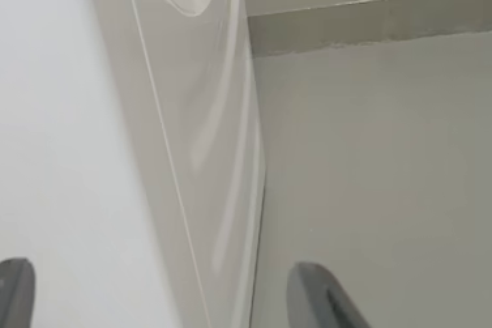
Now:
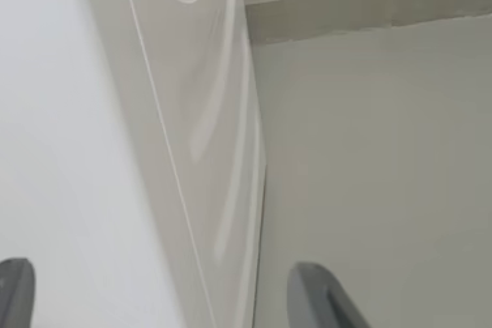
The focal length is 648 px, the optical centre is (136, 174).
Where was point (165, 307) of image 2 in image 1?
[162, 313]
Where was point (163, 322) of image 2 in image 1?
[161, 327]
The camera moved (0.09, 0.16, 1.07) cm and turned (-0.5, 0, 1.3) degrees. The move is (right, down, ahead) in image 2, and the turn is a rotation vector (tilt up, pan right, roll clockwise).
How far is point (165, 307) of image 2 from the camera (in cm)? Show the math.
Match in image 1: (162, 313)
Lens distortion: small
With the camera's turn undone = (162, 313) rotated by (0.5, 0, -1.3) degrees = (165, 306)
Disparity in y = 306 - 307 = -1 px, too small to triangulate
Depth by eye ~ 35.1 cm
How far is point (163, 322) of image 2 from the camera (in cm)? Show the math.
Match in image 1: (161, 327)
Lens distortion: small
With the camera's turn undone = (161, 327) rotated by (0.5, 0, -1.3) degrees = (164, 320)
Disparity in y = 320 - 322 = -2 px, too small to triangulate
Depth by eye ~ 35.9 cm
